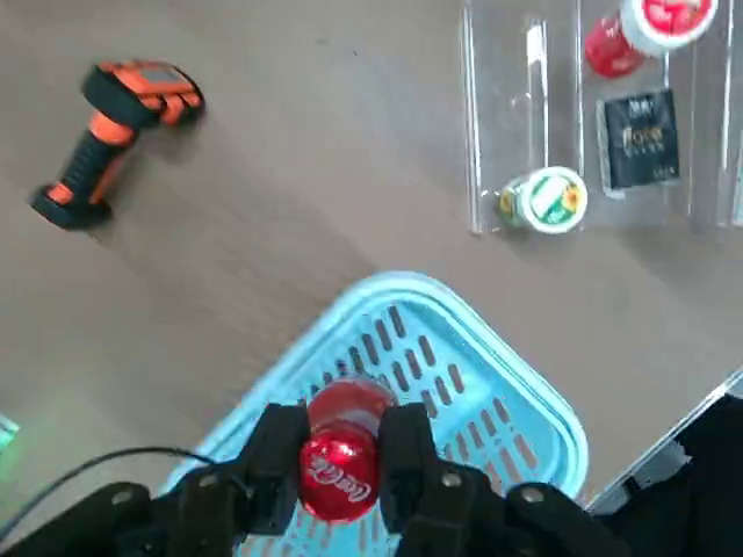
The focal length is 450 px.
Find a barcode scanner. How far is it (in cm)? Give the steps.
Location: (112, 139)
Endpoints: (37, 213), (170, 63)
Size in the image = √((170 - 37)² + (213 - 63)²) = 200 px
Physical size ≈ 20.0 cm
Distance from the camera = focal length × physical size / size in the image = 450 × 20.0 / 200 = 45.0 cm
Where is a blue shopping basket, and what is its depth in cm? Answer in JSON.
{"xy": [464, 376], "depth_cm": 51.7}
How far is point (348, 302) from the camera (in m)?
0.327
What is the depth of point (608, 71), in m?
0.367
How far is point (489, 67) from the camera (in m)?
0.468
